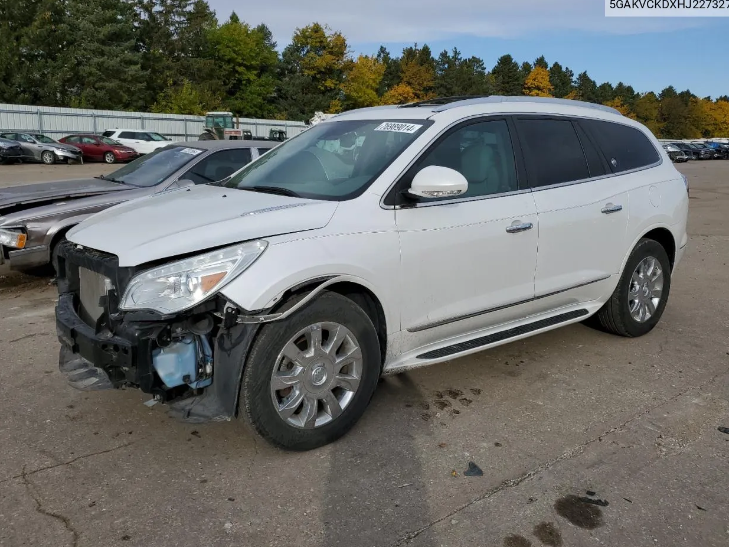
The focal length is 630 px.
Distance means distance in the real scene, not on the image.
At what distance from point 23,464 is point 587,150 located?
415cm

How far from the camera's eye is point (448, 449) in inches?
133

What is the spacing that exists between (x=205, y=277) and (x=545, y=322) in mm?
2481

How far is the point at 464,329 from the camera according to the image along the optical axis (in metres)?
3.87

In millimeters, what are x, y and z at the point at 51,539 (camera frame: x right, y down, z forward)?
(-1280, 1086, 2561)

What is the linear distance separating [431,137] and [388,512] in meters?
2.12

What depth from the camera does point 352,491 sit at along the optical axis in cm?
296

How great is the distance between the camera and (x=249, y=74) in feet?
225

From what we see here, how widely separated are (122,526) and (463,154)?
9.05 ft

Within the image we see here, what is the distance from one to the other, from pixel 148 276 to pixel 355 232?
1055 millimetres

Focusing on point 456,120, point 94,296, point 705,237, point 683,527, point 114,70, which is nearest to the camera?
point 683,527

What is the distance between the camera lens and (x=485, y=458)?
328cm

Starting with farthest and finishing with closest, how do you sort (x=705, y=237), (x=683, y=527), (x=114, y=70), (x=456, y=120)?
(x=114, y=70)
(x=705, y=237)
(x=456, y=120)
(x=683, y=527)

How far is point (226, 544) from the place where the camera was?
2562mm

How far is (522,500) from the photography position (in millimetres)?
2909

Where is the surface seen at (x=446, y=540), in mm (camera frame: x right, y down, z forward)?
(343, 1114, 2619)

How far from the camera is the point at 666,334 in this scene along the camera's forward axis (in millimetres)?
5402

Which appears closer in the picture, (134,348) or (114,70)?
(134,348)

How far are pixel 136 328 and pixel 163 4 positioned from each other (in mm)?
72602

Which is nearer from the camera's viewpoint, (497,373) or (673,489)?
(673,489)

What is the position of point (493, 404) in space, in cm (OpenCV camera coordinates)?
(81, 82, 393)

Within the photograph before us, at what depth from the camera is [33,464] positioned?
312 centimetres
